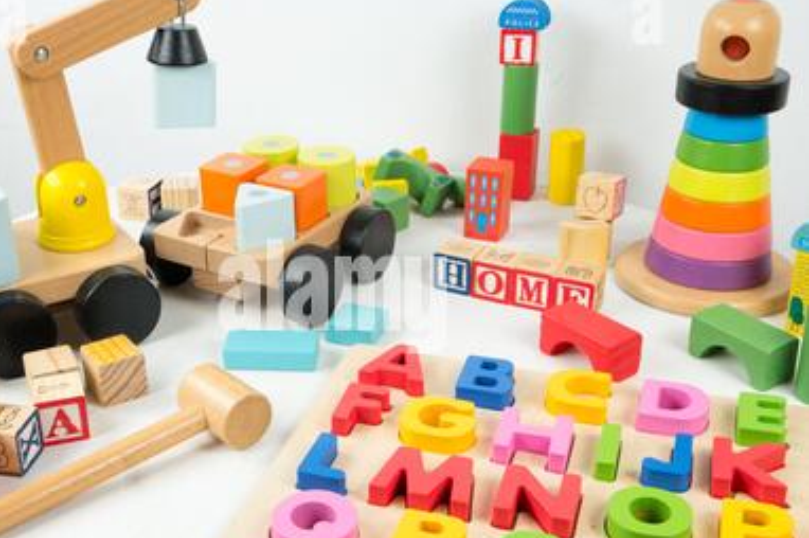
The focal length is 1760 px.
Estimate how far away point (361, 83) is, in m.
1.438
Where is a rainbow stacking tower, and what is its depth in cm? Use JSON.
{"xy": [721, 174], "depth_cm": 111.1}
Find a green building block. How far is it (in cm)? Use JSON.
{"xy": [746, 344], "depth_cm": 103.9}
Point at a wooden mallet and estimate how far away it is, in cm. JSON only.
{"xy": [126, 454], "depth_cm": 96.2}
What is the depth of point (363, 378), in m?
1.033
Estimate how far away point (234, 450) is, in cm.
99.4
